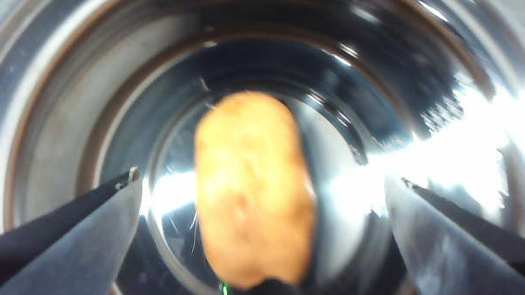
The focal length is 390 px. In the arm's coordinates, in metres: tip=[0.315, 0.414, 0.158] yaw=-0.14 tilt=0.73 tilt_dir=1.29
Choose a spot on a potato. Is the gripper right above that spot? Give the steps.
Potato: pixel (255, 196)
Going straight down, the gripper lands at: (252, 194)
Error right in the picture ~ 0.001 m
Error up in the picture ~ -0.001 m
Picture right, in the arm's axes = (cos(yaw), sin(yaw)) = (cos(-0.14), sin(-0.14)) = (0.990, -0.140)
Picture up, in the arm's axes = (-sin(yaw), cos(yaw)) = (0.140, 0.990)
Move = error right * picture right + error up * picture up = 0.001 * (0.990, -0.140) + (-0.001) * (0.140, 0.990) = (0.001, -0.001) m
New position = tip + move = (0.315, 0.414) + (0.001, -0.001) = (0.316, 0.413) m
Distance to move = sqrt(0.001**2 + (-0.001)**2) = 0.001 m
Lined up (within 0.02 m)? 0.001 < 0.02, so yes
